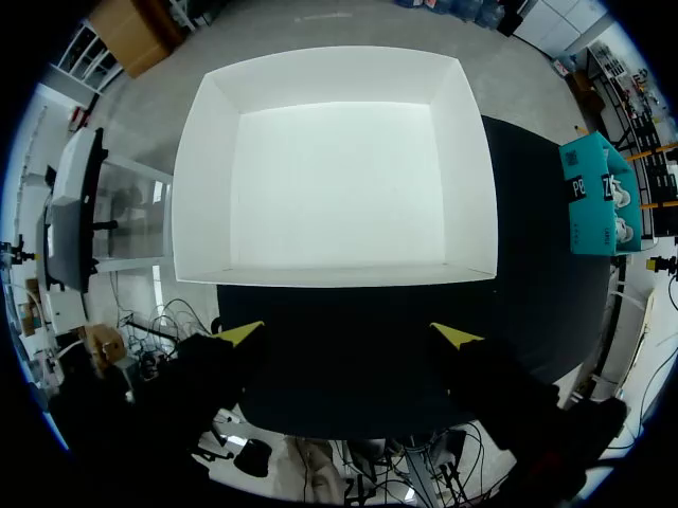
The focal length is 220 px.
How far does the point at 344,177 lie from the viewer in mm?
346

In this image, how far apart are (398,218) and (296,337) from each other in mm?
261

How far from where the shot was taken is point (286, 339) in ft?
1.153

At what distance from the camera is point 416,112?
34.4cm

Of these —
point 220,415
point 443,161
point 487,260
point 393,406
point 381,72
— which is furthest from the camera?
point 220,415

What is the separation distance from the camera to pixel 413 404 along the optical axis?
353 mm

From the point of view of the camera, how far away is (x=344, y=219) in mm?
347

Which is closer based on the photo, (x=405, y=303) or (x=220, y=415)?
(x=405, y=303)

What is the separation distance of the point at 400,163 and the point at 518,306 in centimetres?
37.5

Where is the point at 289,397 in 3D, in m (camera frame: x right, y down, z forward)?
(-0.112, 0.295, 0.353)

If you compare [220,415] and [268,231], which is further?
[220,415]

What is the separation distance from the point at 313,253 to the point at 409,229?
6.22 inches

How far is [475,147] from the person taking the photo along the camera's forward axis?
0.227 metres

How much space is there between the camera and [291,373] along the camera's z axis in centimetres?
35.2

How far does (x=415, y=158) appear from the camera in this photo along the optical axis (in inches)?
13.59

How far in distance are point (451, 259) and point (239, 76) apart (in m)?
0.448

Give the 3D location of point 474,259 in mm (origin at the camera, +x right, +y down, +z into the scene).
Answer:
(166, 17, 257)

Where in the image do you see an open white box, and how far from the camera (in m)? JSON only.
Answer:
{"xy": [202, 191], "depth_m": 0.265}
